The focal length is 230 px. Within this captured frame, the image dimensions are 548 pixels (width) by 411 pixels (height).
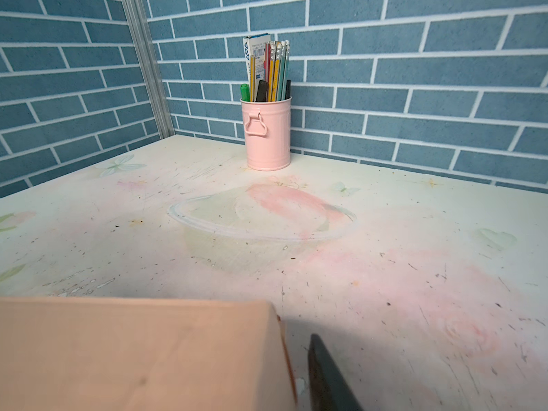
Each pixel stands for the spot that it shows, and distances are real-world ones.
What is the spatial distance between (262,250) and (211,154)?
34.6 centimetres

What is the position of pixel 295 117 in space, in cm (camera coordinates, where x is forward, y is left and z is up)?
(52.2, -4.8, 18.0)

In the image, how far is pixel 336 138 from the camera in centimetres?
49.7

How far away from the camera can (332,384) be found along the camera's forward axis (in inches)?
2.59

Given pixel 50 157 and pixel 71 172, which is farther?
pixel 71 172

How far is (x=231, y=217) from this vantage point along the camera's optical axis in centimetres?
33.5

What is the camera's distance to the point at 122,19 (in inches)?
23.02

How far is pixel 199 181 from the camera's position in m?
0.440

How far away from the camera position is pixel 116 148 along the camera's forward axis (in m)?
0.625

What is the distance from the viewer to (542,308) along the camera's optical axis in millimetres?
206

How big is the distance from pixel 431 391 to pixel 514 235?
24.7 centimetres

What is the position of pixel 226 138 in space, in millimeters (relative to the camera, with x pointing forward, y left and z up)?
(647, 132, 172)

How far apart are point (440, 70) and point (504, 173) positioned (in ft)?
0.623

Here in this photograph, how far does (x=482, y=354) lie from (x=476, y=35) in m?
0.389

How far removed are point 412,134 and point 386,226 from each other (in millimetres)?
211

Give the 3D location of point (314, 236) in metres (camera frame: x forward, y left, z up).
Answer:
(0.297, -0.052, -0.038)

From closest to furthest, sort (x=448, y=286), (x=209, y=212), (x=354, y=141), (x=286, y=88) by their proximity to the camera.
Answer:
(x=448, y=286) → (x=209, y=212) → (x=286, y=88) → (x=354, y=141)

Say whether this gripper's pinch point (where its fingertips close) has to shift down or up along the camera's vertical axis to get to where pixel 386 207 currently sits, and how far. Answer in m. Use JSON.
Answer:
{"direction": "up", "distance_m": 0.051}

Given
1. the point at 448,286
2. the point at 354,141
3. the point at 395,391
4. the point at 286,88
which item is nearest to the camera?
the point at 395,391

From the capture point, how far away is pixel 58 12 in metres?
0.483

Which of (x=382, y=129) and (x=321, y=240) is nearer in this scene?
(x=321, y=240)

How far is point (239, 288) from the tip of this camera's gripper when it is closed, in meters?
0.144

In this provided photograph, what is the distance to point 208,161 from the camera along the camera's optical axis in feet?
1.717

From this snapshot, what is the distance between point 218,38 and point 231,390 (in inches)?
24.66

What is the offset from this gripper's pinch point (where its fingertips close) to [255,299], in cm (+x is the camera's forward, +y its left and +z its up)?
(12.7, 1.6, -3.0)

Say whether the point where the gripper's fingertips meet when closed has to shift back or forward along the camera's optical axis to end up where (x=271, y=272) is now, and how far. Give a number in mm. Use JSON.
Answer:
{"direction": "forward", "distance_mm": 156}

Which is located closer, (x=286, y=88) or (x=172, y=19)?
(x=286, y=88)
